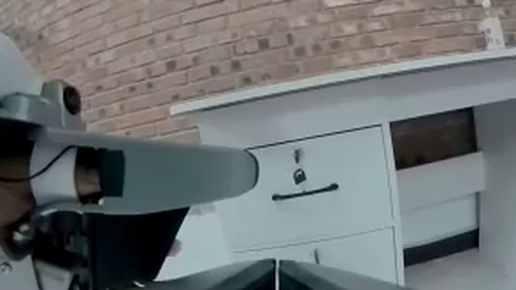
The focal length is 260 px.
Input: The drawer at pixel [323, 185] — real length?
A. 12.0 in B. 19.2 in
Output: A
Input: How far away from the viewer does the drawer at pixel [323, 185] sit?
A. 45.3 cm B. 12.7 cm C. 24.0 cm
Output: A
